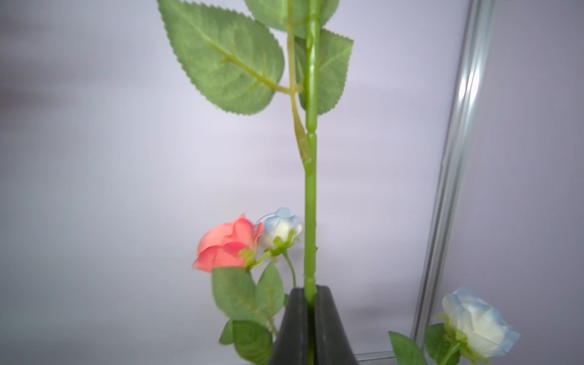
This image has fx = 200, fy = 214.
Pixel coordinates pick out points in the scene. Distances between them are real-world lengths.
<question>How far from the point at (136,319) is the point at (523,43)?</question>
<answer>939 mm</answer>
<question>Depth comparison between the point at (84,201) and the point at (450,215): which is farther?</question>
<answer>the point at (450,215)</answer>
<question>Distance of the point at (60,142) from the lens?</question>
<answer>362 mm</answer>
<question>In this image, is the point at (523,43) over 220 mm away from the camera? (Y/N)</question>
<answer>Y</answer>
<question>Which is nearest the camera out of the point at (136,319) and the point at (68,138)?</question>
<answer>the point at (68,138)</answer>
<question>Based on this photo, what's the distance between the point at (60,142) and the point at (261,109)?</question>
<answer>490 mm</answer>
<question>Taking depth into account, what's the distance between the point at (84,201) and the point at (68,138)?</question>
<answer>108 mm</answer>
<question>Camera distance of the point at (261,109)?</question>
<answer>88 mm</answer>
